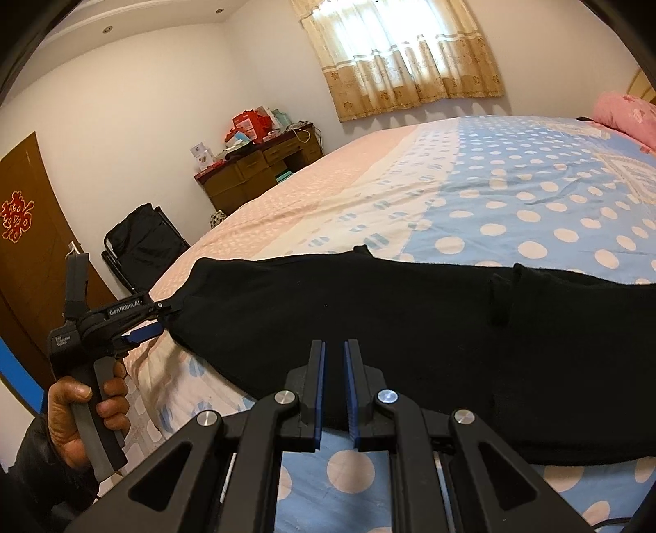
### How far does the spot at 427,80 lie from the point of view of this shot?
4.7 ft.

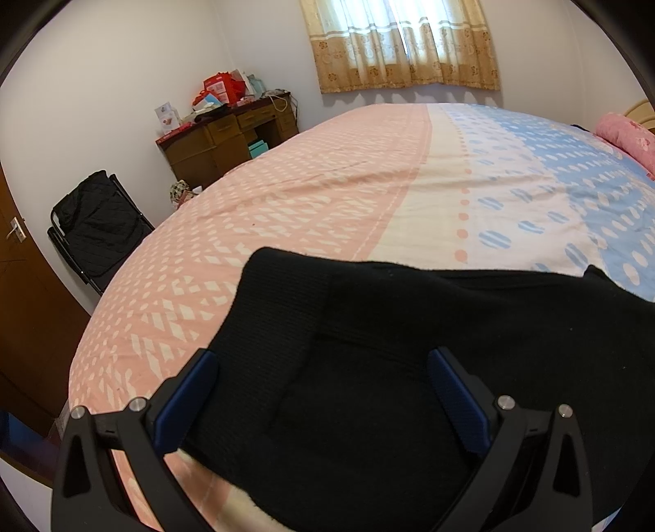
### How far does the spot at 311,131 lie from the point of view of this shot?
2.2 ft.

